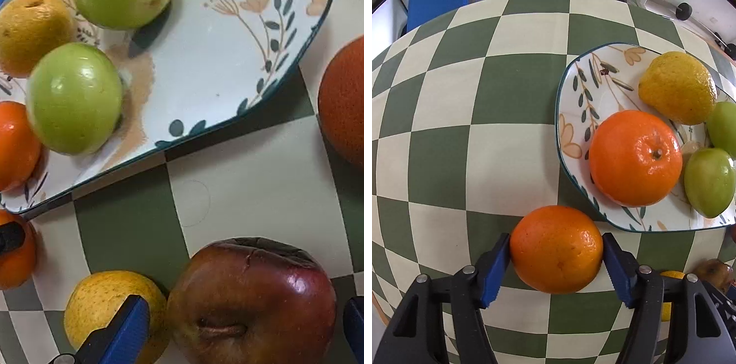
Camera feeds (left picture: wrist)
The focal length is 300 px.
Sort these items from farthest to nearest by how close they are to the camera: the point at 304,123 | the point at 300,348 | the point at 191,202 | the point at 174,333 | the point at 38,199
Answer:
the point at 38,199 > the point at 191,202 > the point at 304,123 > the point at 174,333 > the point at 300,348

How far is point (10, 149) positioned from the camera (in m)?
0.169

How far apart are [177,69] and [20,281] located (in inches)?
7.15

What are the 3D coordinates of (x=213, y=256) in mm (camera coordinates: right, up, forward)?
(10, -25, 99)

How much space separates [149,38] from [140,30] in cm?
1.1

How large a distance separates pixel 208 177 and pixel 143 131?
1.55 inches

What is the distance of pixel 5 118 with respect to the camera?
0.168 metres

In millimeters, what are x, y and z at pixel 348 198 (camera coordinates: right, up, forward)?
(70, -6, 116)

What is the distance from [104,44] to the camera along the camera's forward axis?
176 millimetres

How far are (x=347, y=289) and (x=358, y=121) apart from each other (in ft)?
0.260

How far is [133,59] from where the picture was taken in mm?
163

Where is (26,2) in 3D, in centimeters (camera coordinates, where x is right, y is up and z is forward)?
(-10.2, 11.2, 14.7)

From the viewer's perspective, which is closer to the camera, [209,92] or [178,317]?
[178,317]

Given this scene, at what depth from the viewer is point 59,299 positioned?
0.685 ft

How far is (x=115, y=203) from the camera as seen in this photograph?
0.177 metres

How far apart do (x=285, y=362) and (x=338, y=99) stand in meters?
0.085

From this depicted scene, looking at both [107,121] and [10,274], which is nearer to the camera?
[107,121]

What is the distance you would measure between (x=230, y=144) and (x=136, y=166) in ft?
0.182

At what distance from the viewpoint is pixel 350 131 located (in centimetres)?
8.2

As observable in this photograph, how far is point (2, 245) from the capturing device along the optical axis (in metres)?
0.171

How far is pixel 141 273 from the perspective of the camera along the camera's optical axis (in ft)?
0.552

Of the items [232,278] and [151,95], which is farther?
[151,95]

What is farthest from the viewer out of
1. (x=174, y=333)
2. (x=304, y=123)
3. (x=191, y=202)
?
(x=191, y=202)
